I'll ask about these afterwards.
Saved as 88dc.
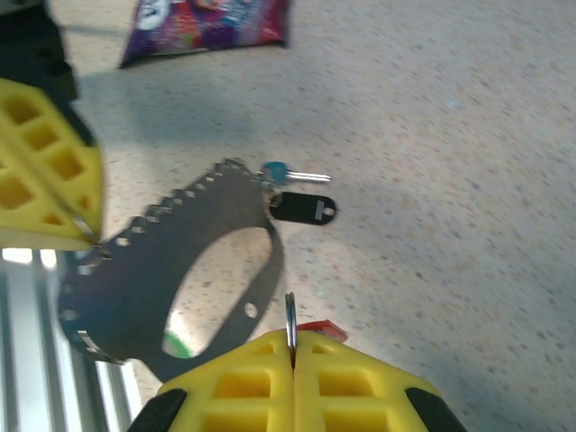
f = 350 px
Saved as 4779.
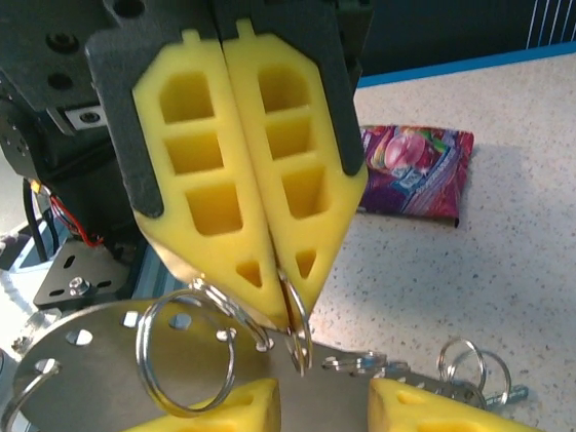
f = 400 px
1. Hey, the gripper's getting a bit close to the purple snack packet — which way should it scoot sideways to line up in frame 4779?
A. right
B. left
A.
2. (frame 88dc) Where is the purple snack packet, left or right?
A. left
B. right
A.
